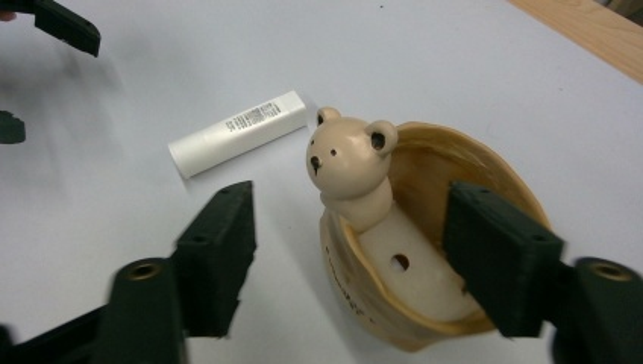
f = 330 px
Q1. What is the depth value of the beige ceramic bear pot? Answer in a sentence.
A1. The camera sees the beige ceramic bear pot at a depth of 10.8 centimetres.

